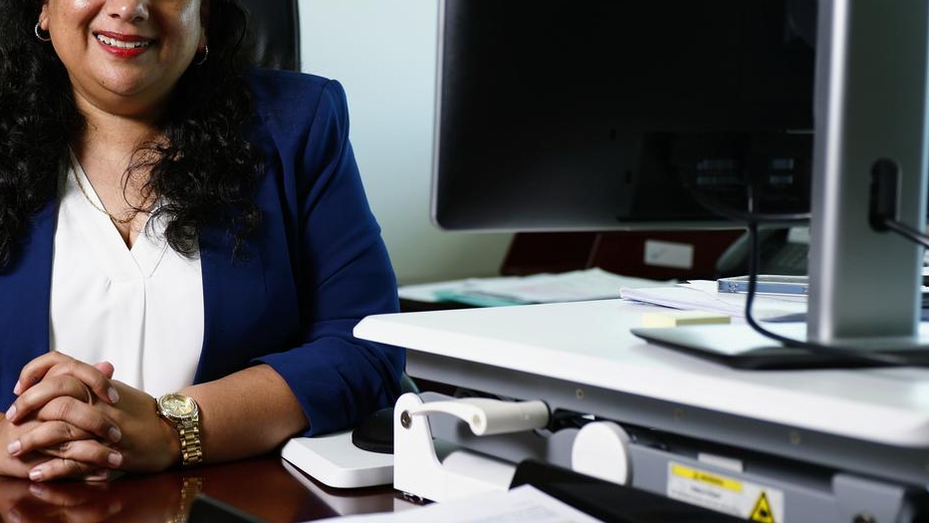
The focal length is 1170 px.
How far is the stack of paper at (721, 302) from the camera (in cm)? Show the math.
Edge pixels: (621, 289), (806, 311)
Actual size ≈ 16.0 cm
Size in pixels = √((806 - 621)² + (311 - 289)²) = 186 px
Distance = focal length × actual size / size in pixels = 1170 × 16.0 / 186 = 100.6 cm
